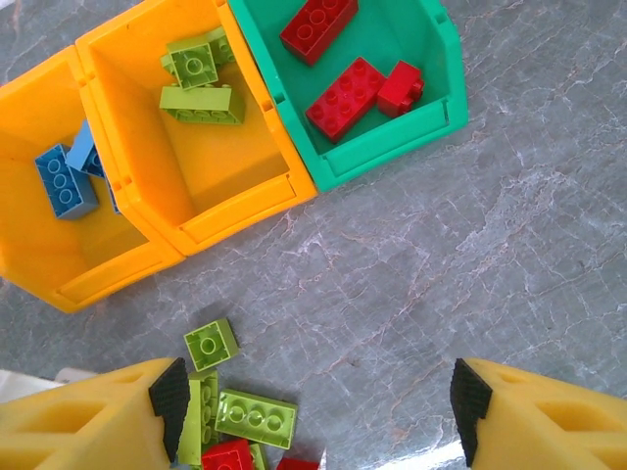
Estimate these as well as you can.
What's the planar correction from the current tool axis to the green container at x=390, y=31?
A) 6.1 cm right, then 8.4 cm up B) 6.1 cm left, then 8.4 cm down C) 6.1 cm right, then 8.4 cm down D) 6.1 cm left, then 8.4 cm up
A) 6.1 cm right, then 8.4 cm up
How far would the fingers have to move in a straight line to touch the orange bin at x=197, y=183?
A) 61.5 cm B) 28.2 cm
B) 28.2 cm
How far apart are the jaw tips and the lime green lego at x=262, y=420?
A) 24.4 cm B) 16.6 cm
A) 24.4 cm
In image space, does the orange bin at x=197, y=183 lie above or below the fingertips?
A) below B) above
B) above
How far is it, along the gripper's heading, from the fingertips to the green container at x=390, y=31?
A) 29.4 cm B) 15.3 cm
A) 29.4 cm
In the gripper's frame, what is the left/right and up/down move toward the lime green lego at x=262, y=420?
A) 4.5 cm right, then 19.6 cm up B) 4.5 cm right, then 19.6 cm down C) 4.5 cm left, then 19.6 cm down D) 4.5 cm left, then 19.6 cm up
C) 4.5 cm left, then 19.6 cm down
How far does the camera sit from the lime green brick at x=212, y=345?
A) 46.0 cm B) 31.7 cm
B) 31.7 cm
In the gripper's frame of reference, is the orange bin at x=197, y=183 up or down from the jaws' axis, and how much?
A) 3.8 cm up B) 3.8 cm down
B) 3.8 cm down
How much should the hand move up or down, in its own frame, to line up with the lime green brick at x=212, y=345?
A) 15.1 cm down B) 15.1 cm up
A) 15.1 cm down
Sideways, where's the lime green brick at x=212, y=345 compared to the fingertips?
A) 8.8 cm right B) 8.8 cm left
B) 8.8 cm left
